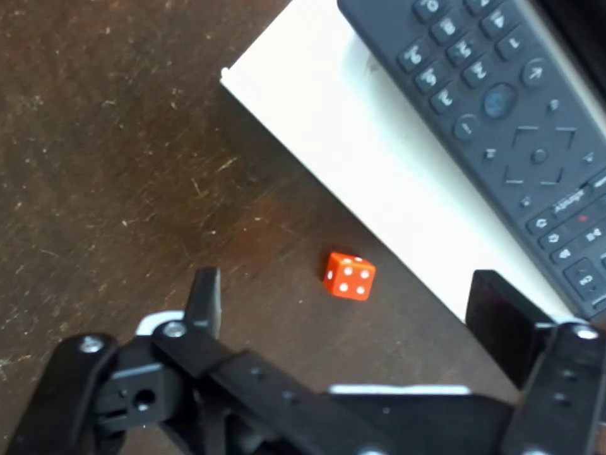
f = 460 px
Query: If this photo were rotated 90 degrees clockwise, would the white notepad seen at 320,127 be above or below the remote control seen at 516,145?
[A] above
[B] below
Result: A
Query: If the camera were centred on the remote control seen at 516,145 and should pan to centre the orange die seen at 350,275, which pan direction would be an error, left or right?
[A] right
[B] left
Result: A
